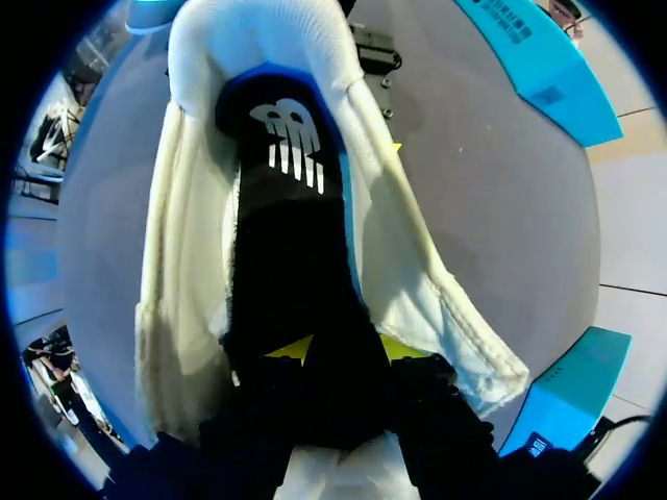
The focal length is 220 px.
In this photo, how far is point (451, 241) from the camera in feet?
0.500

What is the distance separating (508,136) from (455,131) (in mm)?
84

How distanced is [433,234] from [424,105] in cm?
11.2

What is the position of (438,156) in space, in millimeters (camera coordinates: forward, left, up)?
(148, -71, 78)

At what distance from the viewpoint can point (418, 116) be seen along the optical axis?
145 millimetres

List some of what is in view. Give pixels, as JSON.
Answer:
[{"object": "black insole", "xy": [287, 208]}, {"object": "shoe", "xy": [406, 251]}]

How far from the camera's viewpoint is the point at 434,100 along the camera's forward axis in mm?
147

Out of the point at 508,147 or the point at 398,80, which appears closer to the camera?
the point at 398,80

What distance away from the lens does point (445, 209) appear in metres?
0.151

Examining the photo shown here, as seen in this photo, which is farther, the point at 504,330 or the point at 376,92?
the point at 504,330

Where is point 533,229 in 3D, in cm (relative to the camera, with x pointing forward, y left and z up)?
(17.2, -19.9, 2.9)

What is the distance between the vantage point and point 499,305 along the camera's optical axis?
0.541 ft

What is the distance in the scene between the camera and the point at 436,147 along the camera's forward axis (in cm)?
14.8

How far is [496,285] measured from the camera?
163 millimetres

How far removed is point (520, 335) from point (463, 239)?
0.145 meters

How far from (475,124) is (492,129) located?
0.083 feet

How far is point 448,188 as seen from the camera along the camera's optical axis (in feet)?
0.494

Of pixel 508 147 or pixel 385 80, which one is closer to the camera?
pixel 385 80
